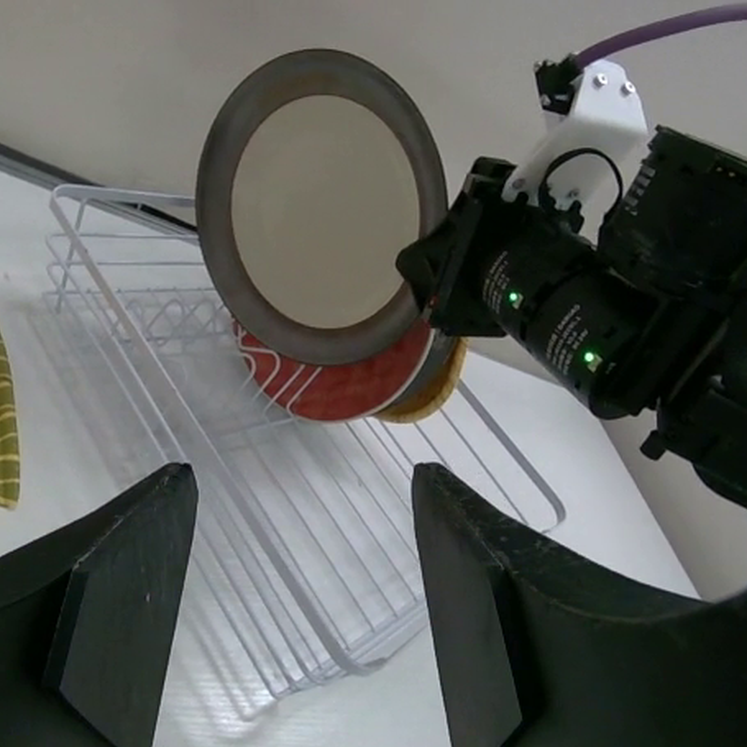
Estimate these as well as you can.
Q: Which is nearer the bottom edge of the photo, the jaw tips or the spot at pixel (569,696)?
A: The spot at pixel (569,696) is nearer the bottom of the photo than the jaw tips.
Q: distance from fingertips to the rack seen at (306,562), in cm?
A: About 38.5 centimeters from the rack seen at (306,562).
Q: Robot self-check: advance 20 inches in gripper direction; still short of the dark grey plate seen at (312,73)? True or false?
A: false
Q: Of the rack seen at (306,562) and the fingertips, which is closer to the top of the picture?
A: The fingertips are closer to the top edge than the rack seen at (306,562).
